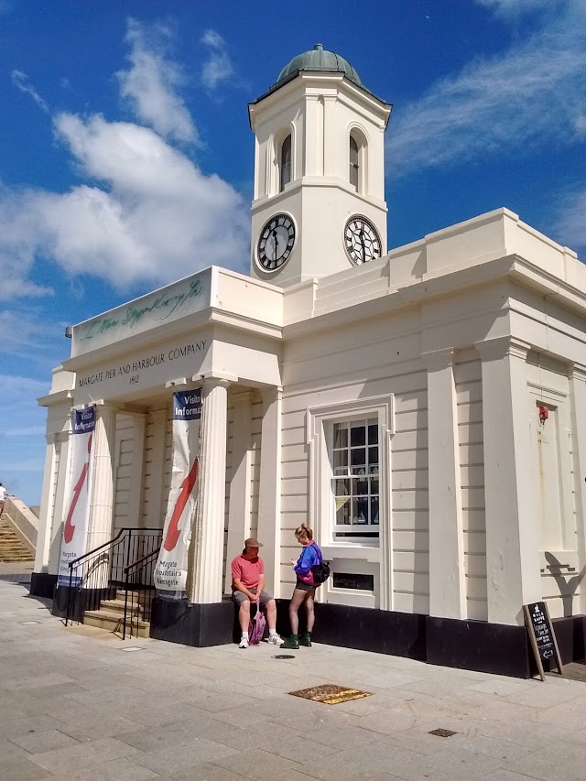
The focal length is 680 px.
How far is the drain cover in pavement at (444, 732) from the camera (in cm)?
529.3
